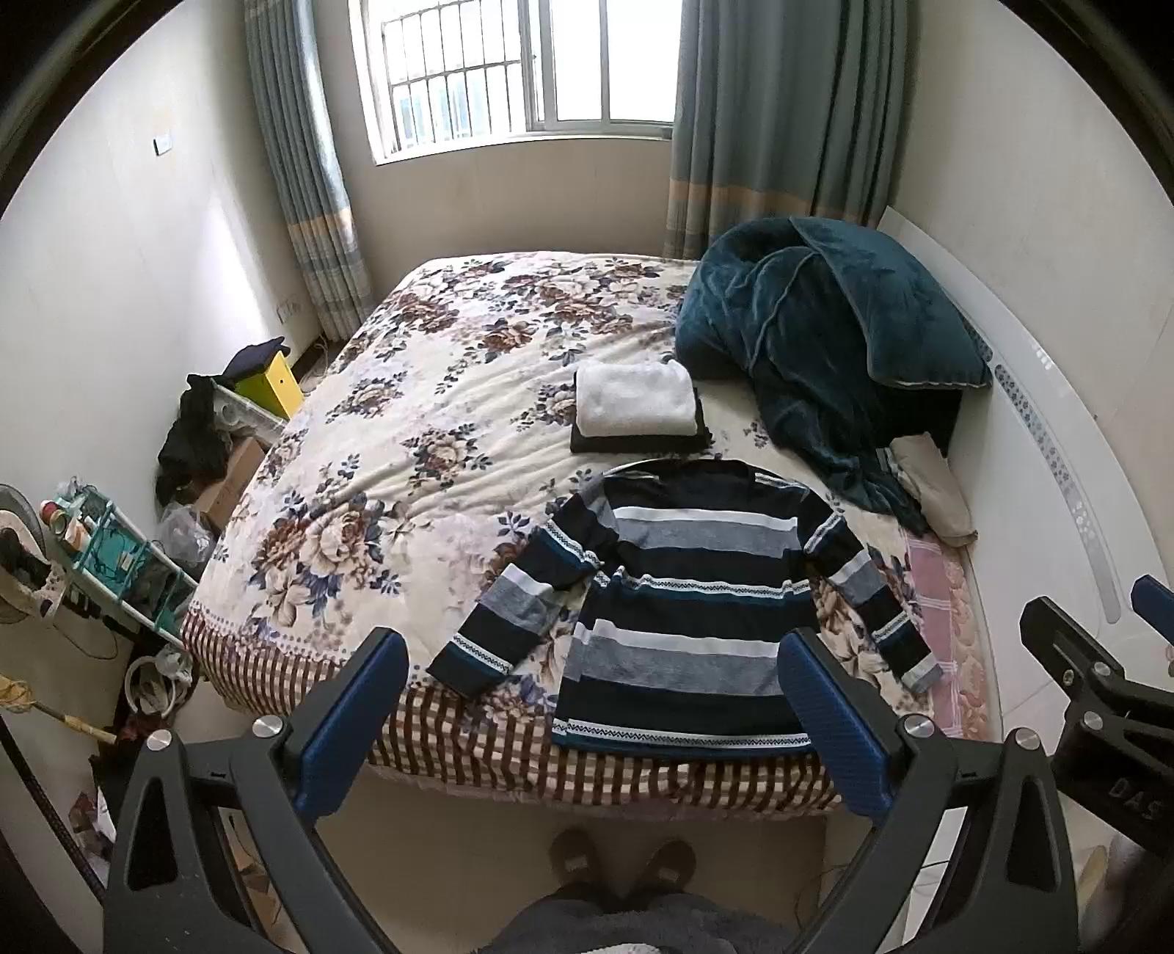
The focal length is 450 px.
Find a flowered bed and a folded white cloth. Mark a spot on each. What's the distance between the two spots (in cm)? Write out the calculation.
Flowered bed: pixel (412, 441), depth: about 98.4 cm
Folded white cloth: pixel (635, 401), depth: about 94.1 cm
Offset across the image: about 51.9 cm
Depth offset = 98.4 - 94.1 = 4.3 cm
Distance = sqrt(offset across the image^2 + depth offset^2) = sqrt(51.9^2 + 4.3^2) = 52.1 cm
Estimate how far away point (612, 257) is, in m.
1.502
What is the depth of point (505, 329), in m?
1.258
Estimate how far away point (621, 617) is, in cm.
72.9
